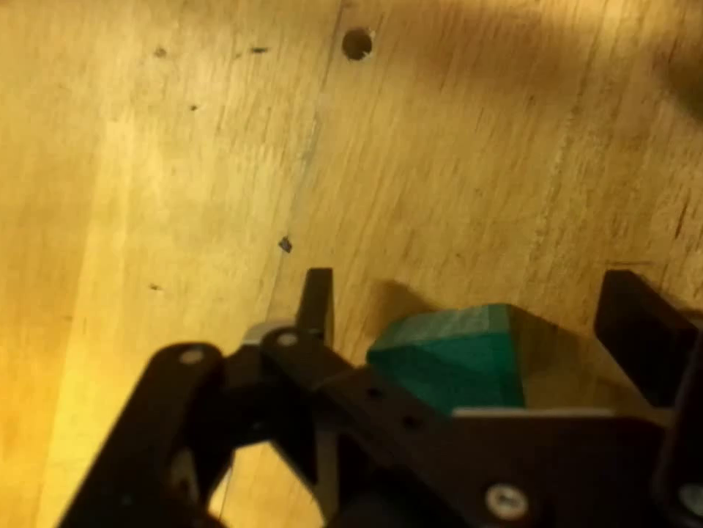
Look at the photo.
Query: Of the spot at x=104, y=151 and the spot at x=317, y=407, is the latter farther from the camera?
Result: No.
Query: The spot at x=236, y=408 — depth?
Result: Close to 11.2 centimeters.
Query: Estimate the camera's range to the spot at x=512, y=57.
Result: Approximately 17.3 centimeters.
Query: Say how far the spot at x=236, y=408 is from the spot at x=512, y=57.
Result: Around 13.7 centimeters.
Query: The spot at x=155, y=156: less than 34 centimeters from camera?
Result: Yes.
